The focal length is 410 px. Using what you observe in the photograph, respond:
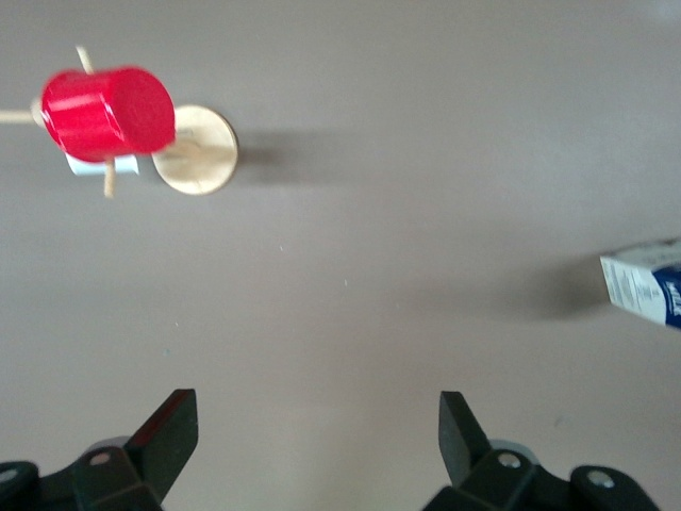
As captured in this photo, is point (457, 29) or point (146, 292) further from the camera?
point (146, 292)

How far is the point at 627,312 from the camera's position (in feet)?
1.989

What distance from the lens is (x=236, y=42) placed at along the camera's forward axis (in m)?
0.572

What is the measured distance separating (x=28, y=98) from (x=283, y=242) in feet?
1.401

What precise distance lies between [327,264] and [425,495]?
0.415 metres

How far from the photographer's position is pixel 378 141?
0.585 meters

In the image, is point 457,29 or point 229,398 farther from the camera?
point 229,398

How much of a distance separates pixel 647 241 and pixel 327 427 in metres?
0.555

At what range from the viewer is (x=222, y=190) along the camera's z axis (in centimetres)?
60.7

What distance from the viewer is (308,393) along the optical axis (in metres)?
0.653

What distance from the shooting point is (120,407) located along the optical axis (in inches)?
26.57

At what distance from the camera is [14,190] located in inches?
24.53

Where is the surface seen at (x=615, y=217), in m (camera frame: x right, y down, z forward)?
(0.389, -0.061, 0.585)

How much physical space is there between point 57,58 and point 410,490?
84.9 cm

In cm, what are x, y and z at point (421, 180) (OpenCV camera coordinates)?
(11.2, -11.4, 59.1)

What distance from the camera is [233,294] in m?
0.633

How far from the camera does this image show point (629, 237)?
23.18 inches

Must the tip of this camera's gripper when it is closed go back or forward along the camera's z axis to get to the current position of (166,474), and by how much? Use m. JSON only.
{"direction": "back", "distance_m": 0.036}

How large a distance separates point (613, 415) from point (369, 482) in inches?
15.63

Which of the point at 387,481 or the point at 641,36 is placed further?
the point at 387,481

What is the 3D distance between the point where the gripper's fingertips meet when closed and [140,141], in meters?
0.262

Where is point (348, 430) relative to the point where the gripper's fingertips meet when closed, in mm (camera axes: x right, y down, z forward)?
(18, 211, 496)

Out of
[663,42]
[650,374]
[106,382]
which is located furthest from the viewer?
[106,382]

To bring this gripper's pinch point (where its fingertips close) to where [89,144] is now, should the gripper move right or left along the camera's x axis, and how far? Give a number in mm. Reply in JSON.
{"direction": "left", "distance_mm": 184}

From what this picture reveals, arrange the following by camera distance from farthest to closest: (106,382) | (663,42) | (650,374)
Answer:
(106,382)
(650,374)
(663,42)

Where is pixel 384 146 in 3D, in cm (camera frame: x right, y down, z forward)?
(5.8, -16.1, 58.6)

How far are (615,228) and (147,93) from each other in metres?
0.612
